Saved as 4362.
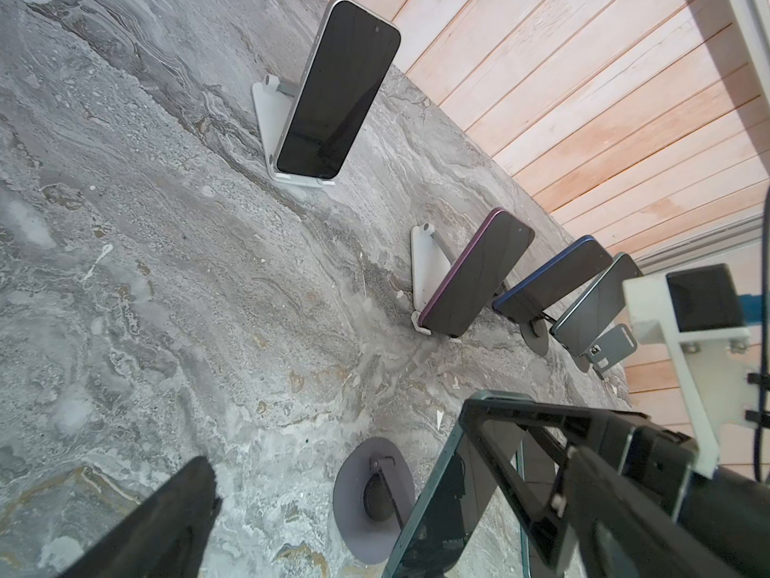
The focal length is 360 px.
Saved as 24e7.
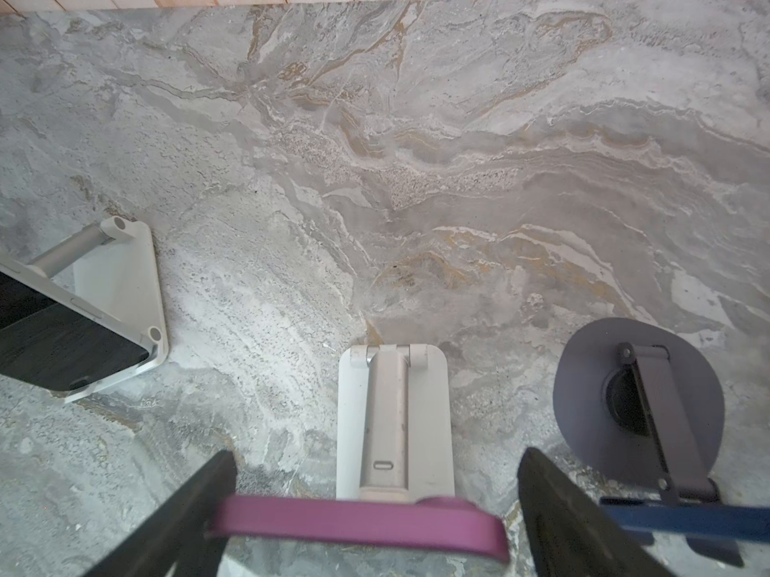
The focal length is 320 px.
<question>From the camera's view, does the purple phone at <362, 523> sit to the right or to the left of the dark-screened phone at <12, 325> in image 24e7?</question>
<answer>right</answer>
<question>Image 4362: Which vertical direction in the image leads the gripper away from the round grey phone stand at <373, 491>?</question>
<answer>up</answer>
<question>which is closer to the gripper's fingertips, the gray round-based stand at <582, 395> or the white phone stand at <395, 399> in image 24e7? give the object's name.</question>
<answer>the white phone stand</answer>
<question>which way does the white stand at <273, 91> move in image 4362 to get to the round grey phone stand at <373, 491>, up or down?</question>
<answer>down</answer>
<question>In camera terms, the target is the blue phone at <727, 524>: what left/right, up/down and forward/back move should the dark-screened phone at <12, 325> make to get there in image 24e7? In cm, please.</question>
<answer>right: 28.3 cm, down: 4.2 cm, back: 7.7 cm</answer>
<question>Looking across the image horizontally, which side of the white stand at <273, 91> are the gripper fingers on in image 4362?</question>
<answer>right</answer>
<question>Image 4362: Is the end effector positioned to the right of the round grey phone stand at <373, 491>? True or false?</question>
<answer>true</answer>
